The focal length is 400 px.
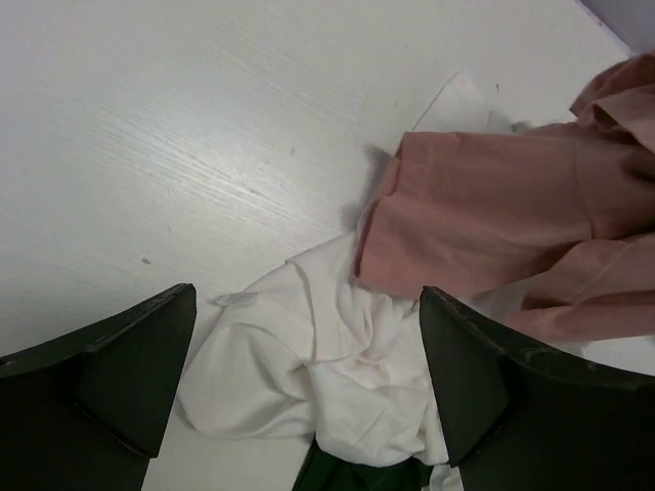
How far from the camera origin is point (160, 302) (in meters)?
0.12

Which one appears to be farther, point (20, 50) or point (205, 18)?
point (205, 18)

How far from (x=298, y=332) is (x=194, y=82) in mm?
222

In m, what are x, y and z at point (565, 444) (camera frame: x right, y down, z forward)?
(0.038, 0.030, 0.061)

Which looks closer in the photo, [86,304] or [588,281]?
[588,281]

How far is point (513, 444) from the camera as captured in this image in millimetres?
76

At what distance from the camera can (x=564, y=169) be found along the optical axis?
276mm

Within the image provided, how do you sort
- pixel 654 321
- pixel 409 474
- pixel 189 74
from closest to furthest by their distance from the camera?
pixel 654 321
pixel 189 74
pixel 409 474

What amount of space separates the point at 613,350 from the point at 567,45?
0.41m

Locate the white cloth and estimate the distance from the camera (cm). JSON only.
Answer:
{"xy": [328, 368], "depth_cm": 31.9}

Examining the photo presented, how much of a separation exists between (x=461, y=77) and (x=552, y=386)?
1.412 ft

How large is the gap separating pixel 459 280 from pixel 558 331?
81mm

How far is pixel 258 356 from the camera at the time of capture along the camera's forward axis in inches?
13.14

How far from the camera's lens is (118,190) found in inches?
11.82

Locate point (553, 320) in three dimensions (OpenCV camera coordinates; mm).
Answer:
(175, 53, 299)

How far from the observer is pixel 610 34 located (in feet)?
1.74

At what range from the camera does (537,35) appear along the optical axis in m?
0.47

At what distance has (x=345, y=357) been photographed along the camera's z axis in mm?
346
